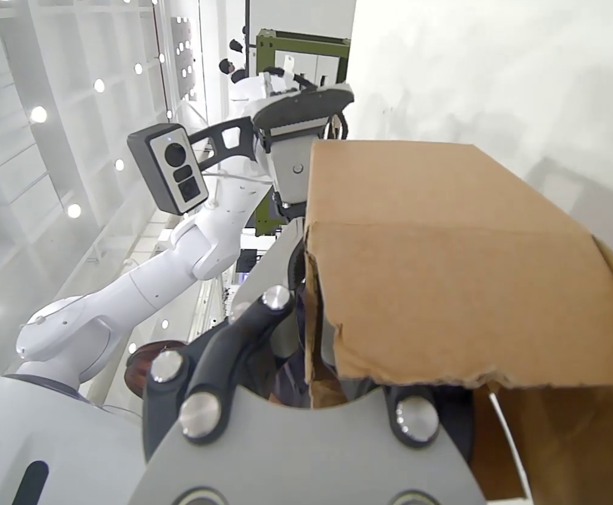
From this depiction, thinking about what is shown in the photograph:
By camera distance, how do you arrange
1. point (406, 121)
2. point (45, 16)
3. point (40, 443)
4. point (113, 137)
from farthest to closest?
point (113, 137) → point (45, 16) → point (40, 443) → point (406, 121)

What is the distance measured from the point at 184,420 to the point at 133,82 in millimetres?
7274

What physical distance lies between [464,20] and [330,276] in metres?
0.224

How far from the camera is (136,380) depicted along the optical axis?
3.124 feet

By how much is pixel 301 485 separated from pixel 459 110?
0.759 feet

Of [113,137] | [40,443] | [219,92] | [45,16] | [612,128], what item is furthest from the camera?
[219,92]

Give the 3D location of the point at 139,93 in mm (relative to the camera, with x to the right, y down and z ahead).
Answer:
(-3539, -3309, 5602)

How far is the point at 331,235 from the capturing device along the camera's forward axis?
0.258 ft

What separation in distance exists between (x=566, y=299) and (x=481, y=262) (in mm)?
22

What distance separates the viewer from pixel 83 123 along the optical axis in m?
4.457

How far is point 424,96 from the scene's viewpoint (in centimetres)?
23.6

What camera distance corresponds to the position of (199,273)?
50.0 cm

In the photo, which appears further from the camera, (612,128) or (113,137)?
(113,137)

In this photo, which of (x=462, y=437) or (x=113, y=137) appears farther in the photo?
(x=113, y=137)

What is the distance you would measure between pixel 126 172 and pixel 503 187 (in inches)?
272.88

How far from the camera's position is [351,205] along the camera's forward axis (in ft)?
0.287

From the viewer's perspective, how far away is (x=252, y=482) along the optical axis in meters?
0.054

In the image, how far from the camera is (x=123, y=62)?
4971mm

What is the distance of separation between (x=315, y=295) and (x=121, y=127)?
6.834 m

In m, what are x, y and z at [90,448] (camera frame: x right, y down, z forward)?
(-0.262, 0.238, 0.363)

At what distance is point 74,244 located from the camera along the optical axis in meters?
4.719

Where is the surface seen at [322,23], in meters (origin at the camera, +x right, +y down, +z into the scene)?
(0.063, -1.050, 1.160)

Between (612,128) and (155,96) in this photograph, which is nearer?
(612,128)
